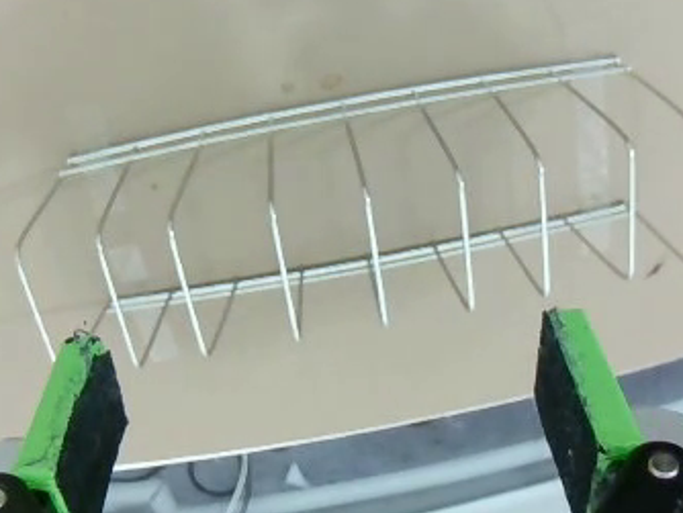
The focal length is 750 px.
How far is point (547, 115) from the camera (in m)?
0.385
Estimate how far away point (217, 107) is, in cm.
37.4
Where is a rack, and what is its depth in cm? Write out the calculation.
Location: (497, 95)
Opposite edges: (341, 98), (382, 323)
Size in the image = √((382 - 341)² + (323 - 98)²) = 229 px
Actual size ≈ 12.7 cm
Distance = focal length · actual size / size in the image = 750 · 12.7 / 229 = 41.6 cm
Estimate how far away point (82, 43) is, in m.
0.358
